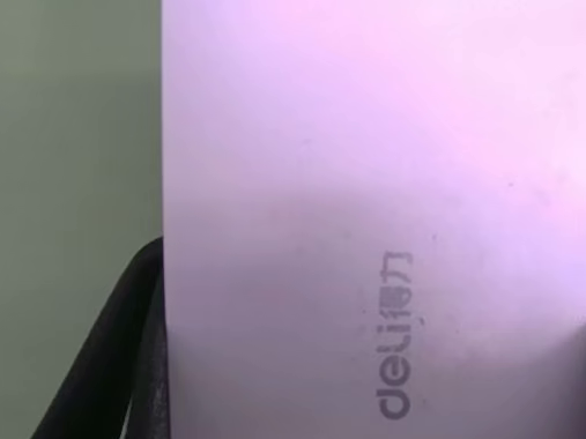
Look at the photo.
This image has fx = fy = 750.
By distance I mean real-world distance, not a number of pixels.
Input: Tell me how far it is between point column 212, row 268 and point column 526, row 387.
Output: Around 5.2 cm.
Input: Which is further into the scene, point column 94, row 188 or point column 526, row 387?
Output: Point column 94, row 188.
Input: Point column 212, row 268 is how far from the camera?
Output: Around 11.4 cm.
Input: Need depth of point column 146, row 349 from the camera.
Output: Around 10.7 cm.
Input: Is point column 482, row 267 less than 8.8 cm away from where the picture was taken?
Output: No.
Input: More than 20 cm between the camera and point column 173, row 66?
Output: No.
